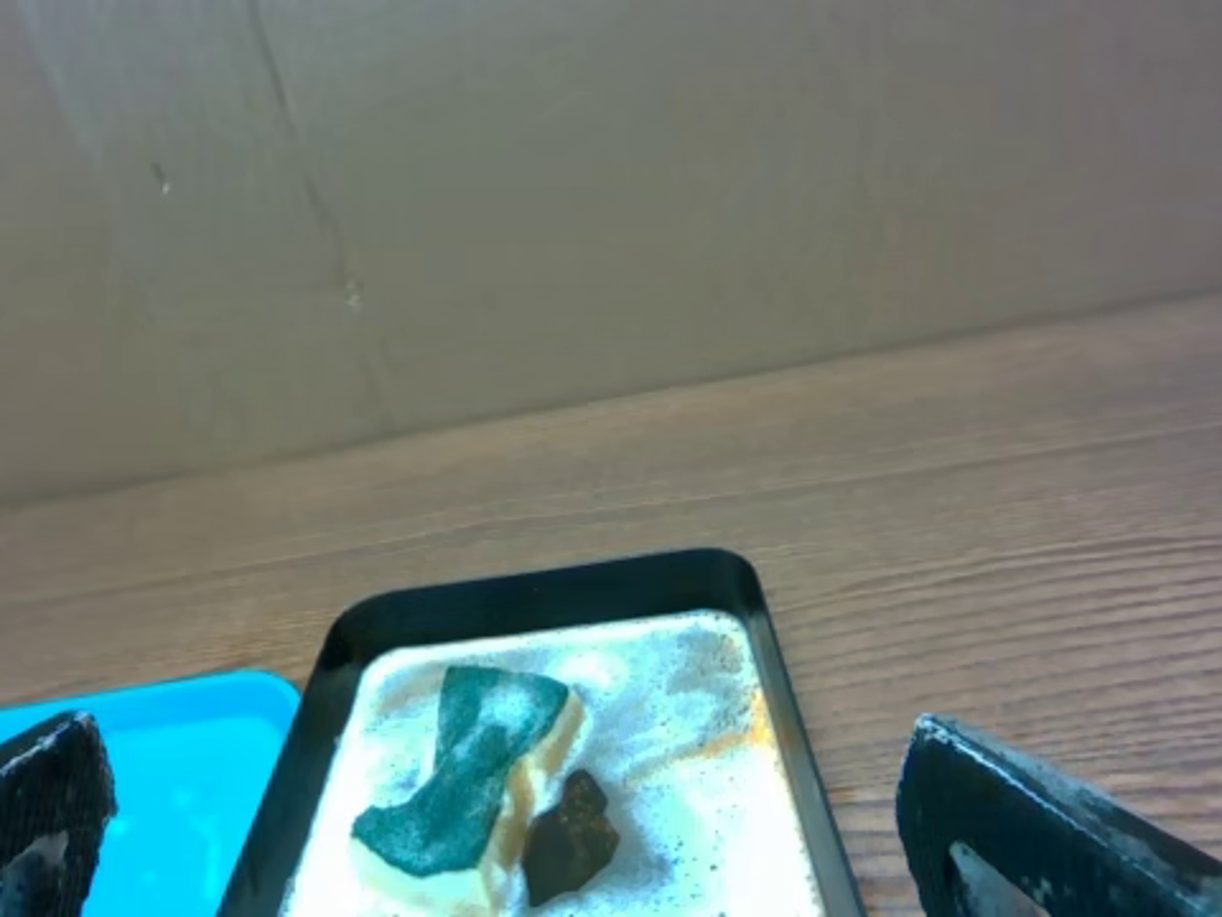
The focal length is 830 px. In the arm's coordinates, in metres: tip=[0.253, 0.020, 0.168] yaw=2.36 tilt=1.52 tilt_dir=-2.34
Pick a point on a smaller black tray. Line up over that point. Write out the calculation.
Smaller black tray: at (663, 584)
Going straight down, the gripper lands: below the image
Offset right in the image ≈ 0.038 m
Offset up in the image ≈ 0.232 m
Image right, in the arm's axes = (cos(yaw), sin(yaw)) = (cos(2.36), sin(2.36)) = (-0.710, 0.704)
Image up, in the arm's axes = (-sin(yaw), cos(yaw)) = (-0.704, -0.710)
Move = offset right × image right + offset up × image up = 0.038 × (-0.710, 0.704) + 0.232 × (-0.704, -0.710) = (-0.190, -0.138) m
Goal = tip + move = (0.253, 0.020) + (-0.190, -0.138) = (0.063, -0.118) m
Distance to move = √((-0.190)² + (-0.138)²) = 0.235 m
Lined up to begin with (within 0.02 m)? 0.235 ≥ 0.02, so no
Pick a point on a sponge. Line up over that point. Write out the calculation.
Sponge: at (441, 841)
Going straight down, the gripper lands: below the image
Offset right in the image ≈ -0.053 m
Offset up in the image ≈ 0.109 m
Image right, in the arm's axes = (cos(yaw), sin(yaw)) = (cos(2.36), sin(2.36)) = (-0.710, 0.704)
Image up, in the arm's axes = (-sin(yaw), cos(yaw)) = (-0.704, -0.710)
Move = offset right × image right + offset up × image up = -0.053 × (-0.710, 0.704) + 0.109 × (-0.704, -0.710) = (-0.039, -0.115) m
Goal = tip + move = (0.253, 0.020) + (-0.039, -0.115) = (0.214, -0.095) m
Distance to move = √((-0.039)² + (-0.115)²) = 0.121 m
Lined up to begin with (within 0.02 m)? 0.121 ≥ 0.02, so no
